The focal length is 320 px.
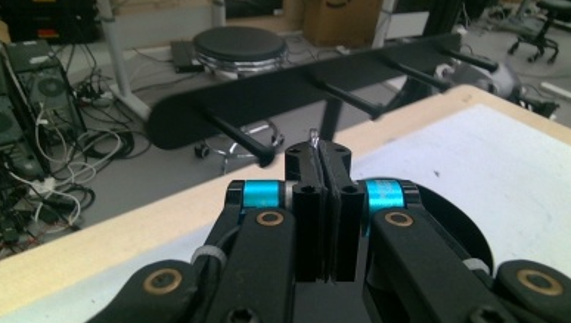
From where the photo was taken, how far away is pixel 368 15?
251.0cm

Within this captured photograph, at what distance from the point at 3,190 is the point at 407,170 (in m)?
1.266

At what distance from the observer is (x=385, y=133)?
50.5 centimetres

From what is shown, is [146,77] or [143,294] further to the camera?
[146,77]

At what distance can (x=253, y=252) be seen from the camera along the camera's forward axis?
62 millimetres

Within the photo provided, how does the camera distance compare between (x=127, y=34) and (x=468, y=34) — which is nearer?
(x=127, y=34)

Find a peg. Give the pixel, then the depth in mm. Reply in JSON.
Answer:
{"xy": [239, 137], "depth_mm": 116}

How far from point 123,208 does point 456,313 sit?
49.54 inches

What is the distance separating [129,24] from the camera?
58.47 inches

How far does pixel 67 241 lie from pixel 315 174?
0.315m

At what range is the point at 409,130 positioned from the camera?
0.520 metres

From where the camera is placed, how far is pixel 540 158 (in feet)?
1.536

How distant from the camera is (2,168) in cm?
106.3

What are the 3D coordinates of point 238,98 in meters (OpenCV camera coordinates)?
(-0.020, -0.027, 0.138)

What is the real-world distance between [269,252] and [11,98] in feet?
4.399

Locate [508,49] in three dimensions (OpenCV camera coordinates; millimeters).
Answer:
(2136, -1075, 3057)

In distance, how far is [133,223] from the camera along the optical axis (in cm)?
32.6
